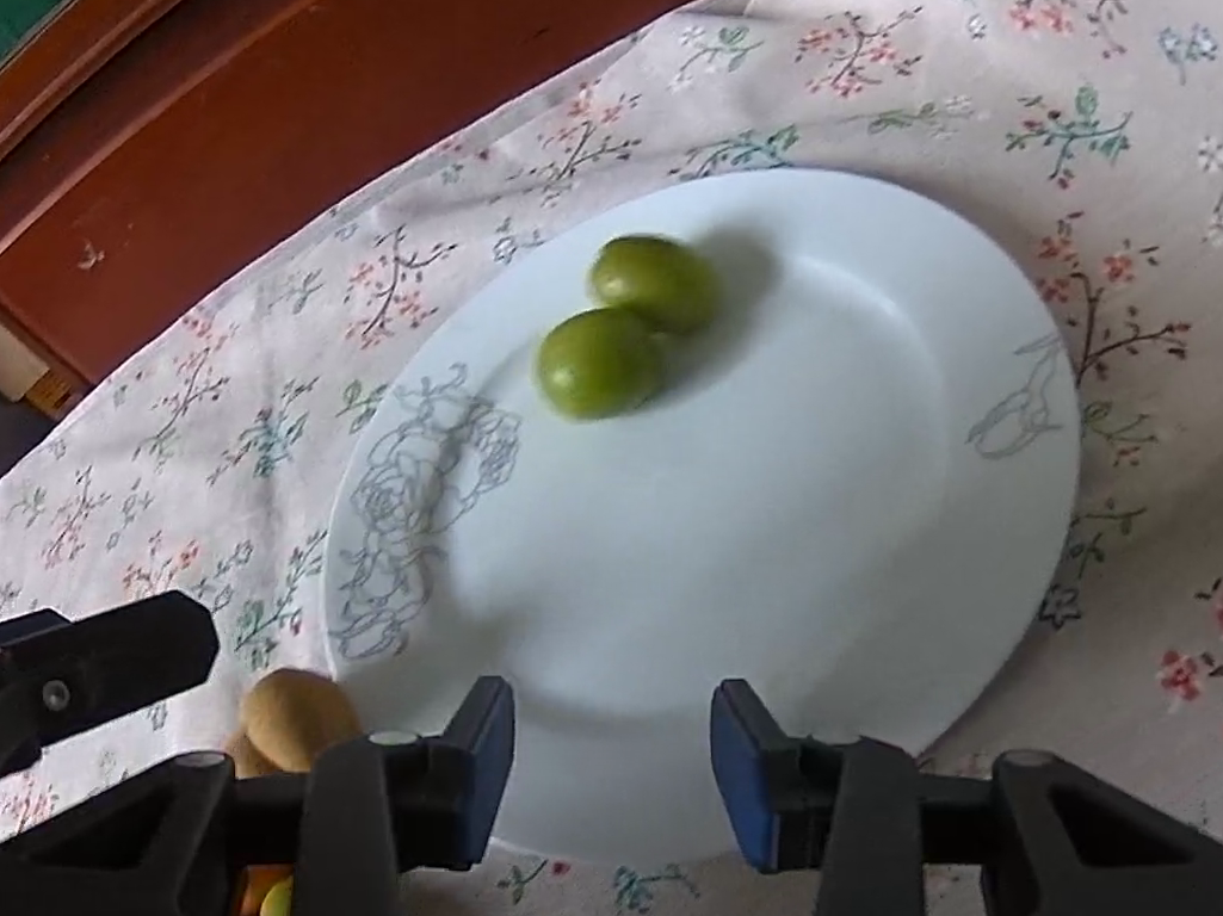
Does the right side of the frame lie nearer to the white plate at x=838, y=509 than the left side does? Yes
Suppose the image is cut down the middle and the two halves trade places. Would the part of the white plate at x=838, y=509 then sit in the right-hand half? No
